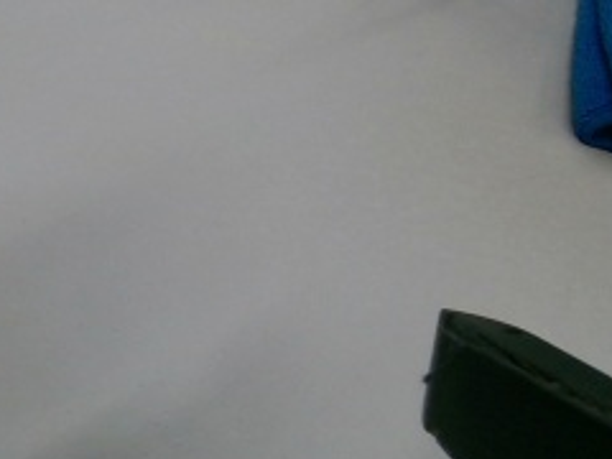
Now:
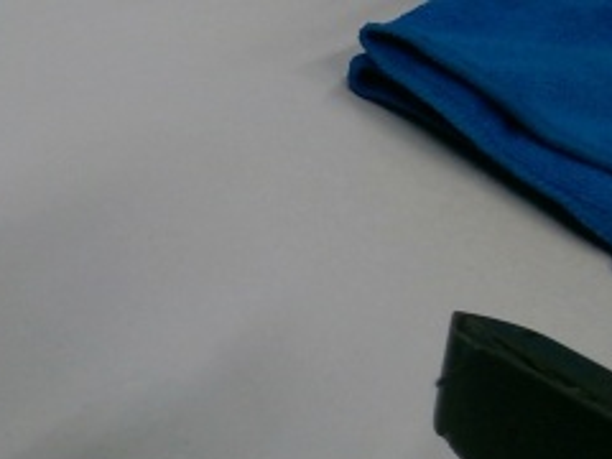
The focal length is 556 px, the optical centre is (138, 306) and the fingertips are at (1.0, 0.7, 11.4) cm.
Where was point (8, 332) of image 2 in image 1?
[23, 333]
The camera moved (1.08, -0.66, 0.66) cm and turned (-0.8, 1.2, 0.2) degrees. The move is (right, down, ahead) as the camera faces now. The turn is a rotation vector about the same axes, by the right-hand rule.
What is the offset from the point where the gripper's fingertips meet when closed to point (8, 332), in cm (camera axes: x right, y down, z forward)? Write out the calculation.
In image 1: (23, 333)
Lens distortion: small
With the camera's turn undone = (23, 333) rotated by (0.8, -1.2, -0.2) degrees = (11, 326)
Shift in y = 326 - 332 = -6 px, too small to triangulate
Estimated depth ≈ 15.4 cm
Right of the camera = (x - centre x) × depth / focal length = (8 - 138) × 15.4 / 556 = -3.6 cm
Down from the camera = (y - centre y) × depth / focal length = (332 - 306) × 15.4 / 556 = 0.7 cm
From the fingertips = (right, down, depth) - fingertips = (-3.6, 0.7, 15.4) - (1.0, 0.7, 11.4) = (-4.6, 0.0, 4.0) cm
Between the fingers? no
